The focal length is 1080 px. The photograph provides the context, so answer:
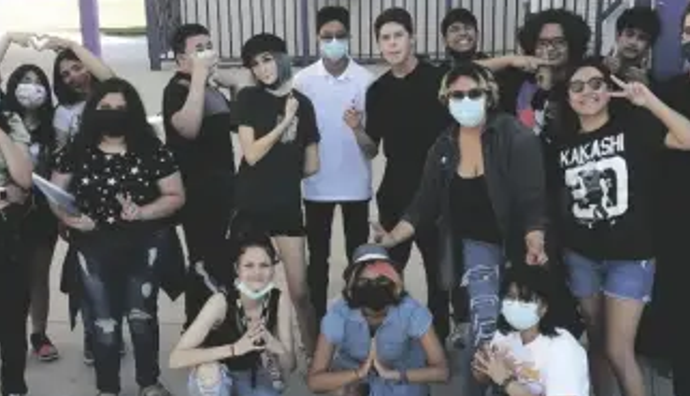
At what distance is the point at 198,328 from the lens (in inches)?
156

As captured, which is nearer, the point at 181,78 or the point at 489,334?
the point at 489,334

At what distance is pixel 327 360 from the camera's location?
404 centimetres

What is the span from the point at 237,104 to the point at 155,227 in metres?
0.61

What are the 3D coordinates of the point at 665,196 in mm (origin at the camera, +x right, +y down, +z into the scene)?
(1167, -4, 3914)

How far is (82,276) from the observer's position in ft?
14.5

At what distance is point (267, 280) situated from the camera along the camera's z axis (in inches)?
155

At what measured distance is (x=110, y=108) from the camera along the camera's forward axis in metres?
4.29

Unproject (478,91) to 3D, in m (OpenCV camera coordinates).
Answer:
(0.49, -0.39, 3.98)

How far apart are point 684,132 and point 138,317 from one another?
2288 millimetres

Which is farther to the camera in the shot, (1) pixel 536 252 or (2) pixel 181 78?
(2) pixel 181 78

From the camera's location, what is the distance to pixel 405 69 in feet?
15.3

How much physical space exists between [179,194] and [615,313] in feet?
5.87

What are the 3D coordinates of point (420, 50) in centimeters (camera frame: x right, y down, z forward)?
(117, -228, 1682)

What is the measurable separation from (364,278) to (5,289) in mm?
1515

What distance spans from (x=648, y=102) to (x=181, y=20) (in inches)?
540

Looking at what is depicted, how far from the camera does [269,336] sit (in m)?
3.97

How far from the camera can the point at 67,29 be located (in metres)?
22.5

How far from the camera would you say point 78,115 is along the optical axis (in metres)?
4.71

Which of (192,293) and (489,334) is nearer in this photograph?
(489,334)

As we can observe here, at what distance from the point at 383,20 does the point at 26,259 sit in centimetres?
181
